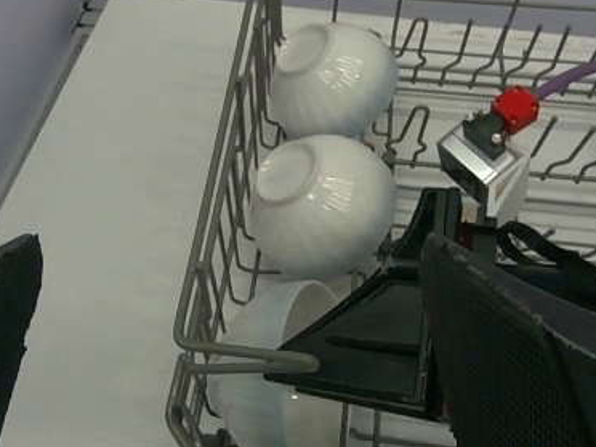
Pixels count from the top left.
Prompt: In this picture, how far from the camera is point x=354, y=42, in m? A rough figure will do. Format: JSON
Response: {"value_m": 0.51}

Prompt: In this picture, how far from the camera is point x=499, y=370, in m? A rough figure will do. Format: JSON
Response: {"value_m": 0.10}

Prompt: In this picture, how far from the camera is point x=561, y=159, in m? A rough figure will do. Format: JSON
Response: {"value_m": 0.60}

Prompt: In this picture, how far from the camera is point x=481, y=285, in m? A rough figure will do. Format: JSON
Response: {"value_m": 0.11}

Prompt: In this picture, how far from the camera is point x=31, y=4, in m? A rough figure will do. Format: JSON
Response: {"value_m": 0.65}

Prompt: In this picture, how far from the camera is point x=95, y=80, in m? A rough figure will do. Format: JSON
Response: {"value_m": 0.66}

